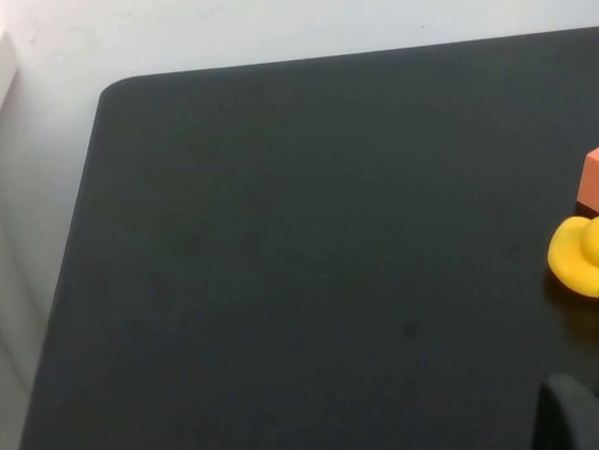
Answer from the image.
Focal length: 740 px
The camera is separated from the spot at pixel (143,341) by 42.4 cm.
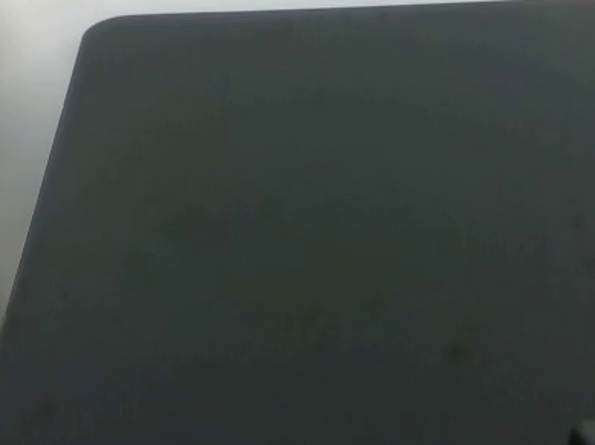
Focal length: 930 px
The camera is separated from the spot at pixel (236,425) by 38.4 cm.
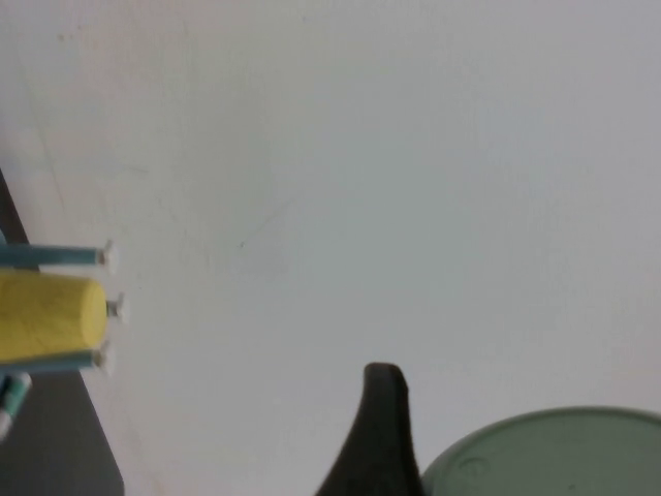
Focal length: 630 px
The camera is separated from the spot at pixel (598,195) by 70.8 cm.
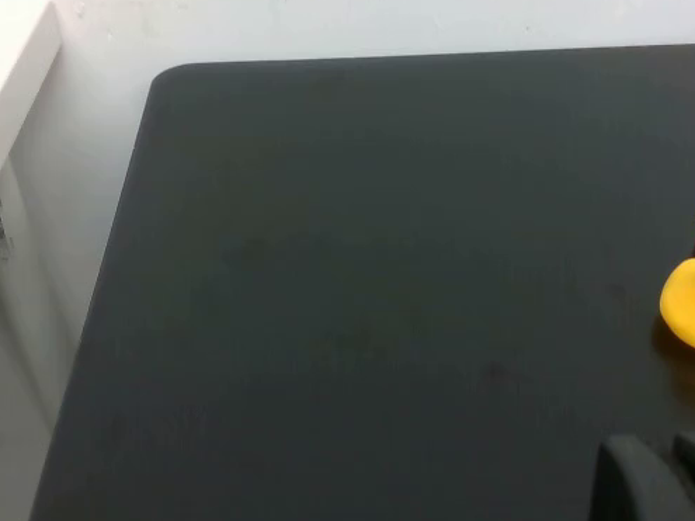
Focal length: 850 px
The camera is separated from the spot at pixel (393,360) by 42.3 cm.
